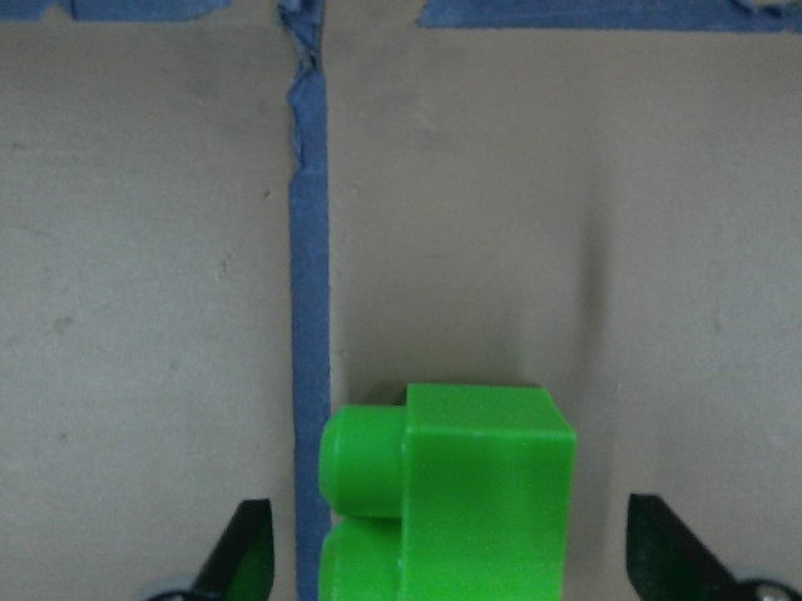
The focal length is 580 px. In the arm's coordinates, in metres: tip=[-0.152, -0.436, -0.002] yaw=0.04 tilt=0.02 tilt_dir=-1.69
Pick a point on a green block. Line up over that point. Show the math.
Green block: at (449, 485)
Spot straight below the gripper: (446, 510)
Error right in the image ≈ -0.001 m
Error up in the image ≈ 0.021 m
Image right, in the arm's axes = (cos(yaw), sin(yaw)) = (cos(0.04), sin(0.04)) = (0.999, 0.040)
Image up, in the arm's axes = (-sin(yaw), cos(yaw)) = (-0.040, 0.999)
Move = error right × image right + error up × image up = -0.001 × (0.999, 0.040) + 0.021 × (-0.040, 0.999) = (-0.002, 0.021) m
Goal = tip + move = (-0.152, -0.436) + (-0.002, 0.021) = (-0.154, -0.415) m
Distance to move = √((-0.002)² + 0.021²) = 0.021 m
Lined up to begin with (within 0.02 m)? 0.021 ≥ 0.02, so no
